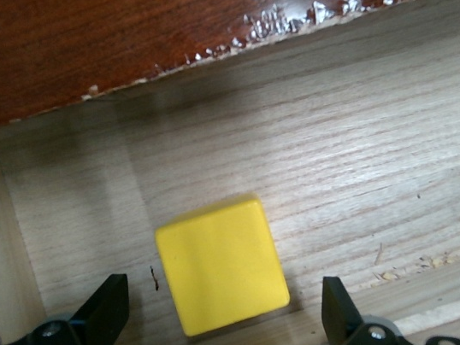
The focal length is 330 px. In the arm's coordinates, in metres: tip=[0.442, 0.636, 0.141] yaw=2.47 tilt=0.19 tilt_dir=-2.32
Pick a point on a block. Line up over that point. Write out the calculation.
Block: pixel (222, 266)
Spot straight below the gripper: (228, 284)
Error right in the image ≈ -0.001 m
Error up in the image ≈ 0.014 m
Image right, in the arm's axes = (cos(yaw), sin(yaw)) = (cos(2.47), sin(2.47)) = (-0.783, 0.622)
Image up, in the arm's axes = (-sin(yaw), cos(yaw)) = (-0.622, -0.783)
Move = error right · image right + error up · image up = -0.001 · (-0.783, 0.622) + 0.014 · (-0.622, -0.783) = (-0.008, -0.012) m
New position = tip + move = (0.442, 0.636) + (-0.008, -0.012) = (0.434, 0.624) m
Length of the move = √((-0.008)² + (-0.012)²) = 0.014 m
Lined up to begin with (within 0.02 m)? 0.014 < 0.02, so yes
